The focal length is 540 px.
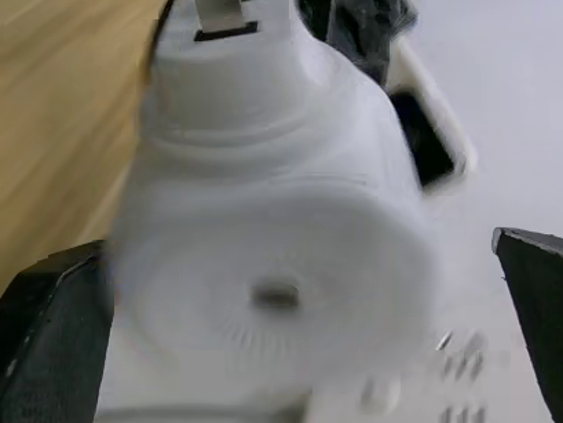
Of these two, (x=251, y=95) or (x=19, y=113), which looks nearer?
(x=251, y=95)

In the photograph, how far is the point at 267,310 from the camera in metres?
0.099

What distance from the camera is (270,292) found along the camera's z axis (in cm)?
9.4

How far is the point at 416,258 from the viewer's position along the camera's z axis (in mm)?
88

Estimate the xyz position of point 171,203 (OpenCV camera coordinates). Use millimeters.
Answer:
(-17, -1, 84)

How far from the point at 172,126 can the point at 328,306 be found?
4.2 centimetres

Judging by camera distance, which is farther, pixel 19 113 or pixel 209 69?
pixel 19 113

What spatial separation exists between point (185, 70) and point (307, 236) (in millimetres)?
31

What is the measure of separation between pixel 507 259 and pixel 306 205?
39mm

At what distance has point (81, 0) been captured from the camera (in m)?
0.423

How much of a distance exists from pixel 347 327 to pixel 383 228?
29 mm

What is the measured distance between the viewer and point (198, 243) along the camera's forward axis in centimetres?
8.6

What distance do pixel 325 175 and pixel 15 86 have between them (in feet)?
1.068

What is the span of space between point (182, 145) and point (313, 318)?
0.041m

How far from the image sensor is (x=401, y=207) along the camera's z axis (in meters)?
0.084

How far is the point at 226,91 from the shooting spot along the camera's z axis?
8.1cm

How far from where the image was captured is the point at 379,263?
0.088 m

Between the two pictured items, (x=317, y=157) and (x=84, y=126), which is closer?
(x=317, y=157)

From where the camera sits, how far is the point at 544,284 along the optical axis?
8.7 cm

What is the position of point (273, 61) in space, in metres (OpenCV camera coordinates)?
(-0.001, -0.023, 0.081)

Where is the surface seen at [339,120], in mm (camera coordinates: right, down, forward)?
(9, -15, 87)
